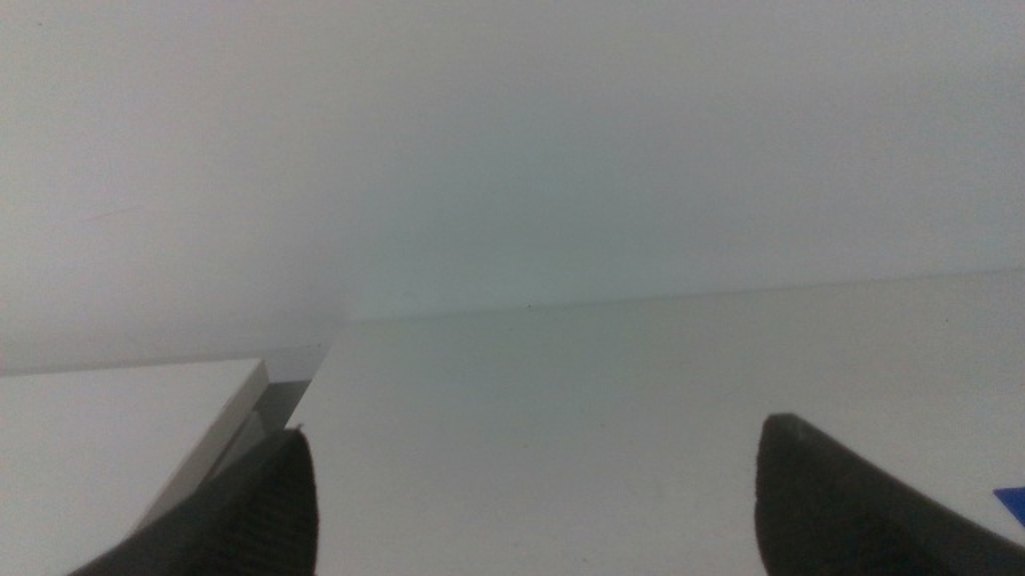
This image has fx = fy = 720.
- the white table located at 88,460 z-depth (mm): 509
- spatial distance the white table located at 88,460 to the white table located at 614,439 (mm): 365
